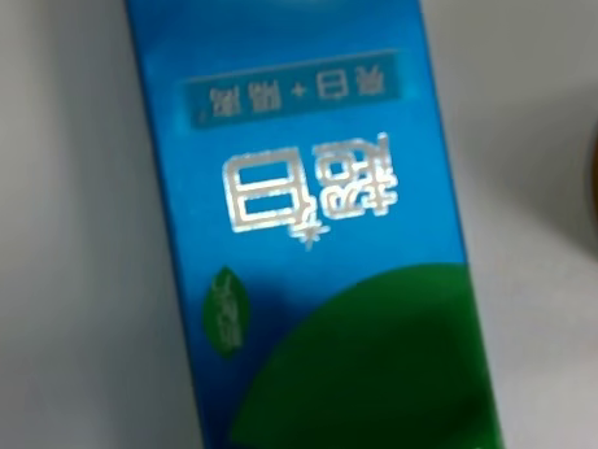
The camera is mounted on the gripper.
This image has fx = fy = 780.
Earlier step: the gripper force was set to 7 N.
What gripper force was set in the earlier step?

7 N

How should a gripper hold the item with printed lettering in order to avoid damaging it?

Grip its sides gently, without crushing it.

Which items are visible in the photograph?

A printed carton lies on a pale surface, and part of a dark object shows at the right edge.

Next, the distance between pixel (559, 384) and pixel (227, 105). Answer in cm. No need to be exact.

11 cm

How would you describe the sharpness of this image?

Blurry and soft.

